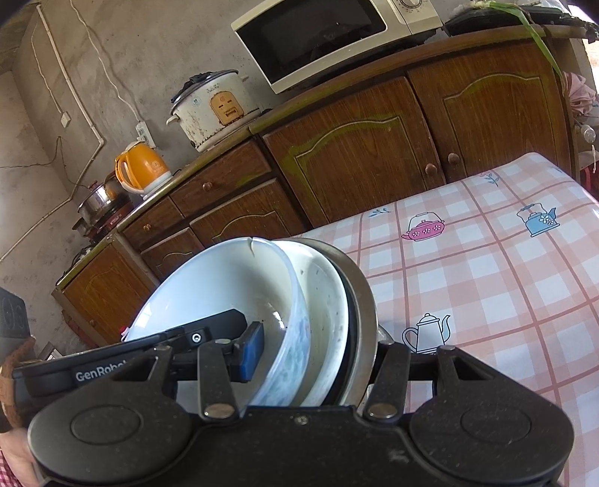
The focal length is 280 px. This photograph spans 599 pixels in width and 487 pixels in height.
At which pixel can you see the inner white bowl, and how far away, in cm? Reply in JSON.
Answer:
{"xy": [217, 288], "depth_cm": 14.6}

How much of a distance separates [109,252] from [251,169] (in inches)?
26.29

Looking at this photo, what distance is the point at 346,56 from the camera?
0.442m

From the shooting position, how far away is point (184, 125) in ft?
2.291

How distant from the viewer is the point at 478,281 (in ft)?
0.746

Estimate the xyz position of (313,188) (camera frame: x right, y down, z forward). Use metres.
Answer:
(0.027, -0.161, 0.589)

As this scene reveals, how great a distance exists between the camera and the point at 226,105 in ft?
2.144

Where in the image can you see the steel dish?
[365, 295]

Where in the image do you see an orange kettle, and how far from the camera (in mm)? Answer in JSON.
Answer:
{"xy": [140, 166], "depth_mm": 803}

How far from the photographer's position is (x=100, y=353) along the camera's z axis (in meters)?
0.097

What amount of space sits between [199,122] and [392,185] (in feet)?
1.775

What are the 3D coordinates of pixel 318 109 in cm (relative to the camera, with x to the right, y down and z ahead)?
(3.4, -29.4, 47.7)

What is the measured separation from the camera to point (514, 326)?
0.172m

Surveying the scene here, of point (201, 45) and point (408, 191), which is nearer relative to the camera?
point (408, 191)

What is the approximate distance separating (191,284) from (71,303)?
43.75 inches

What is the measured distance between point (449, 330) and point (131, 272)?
1.035 meters

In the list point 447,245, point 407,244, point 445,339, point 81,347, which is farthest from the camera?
point 81,347

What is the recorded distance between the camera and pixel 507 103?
346mm

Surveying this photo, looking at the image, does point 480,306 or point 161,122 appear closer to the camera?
point 480,306

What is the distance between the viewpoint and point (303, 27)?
0.419 meters
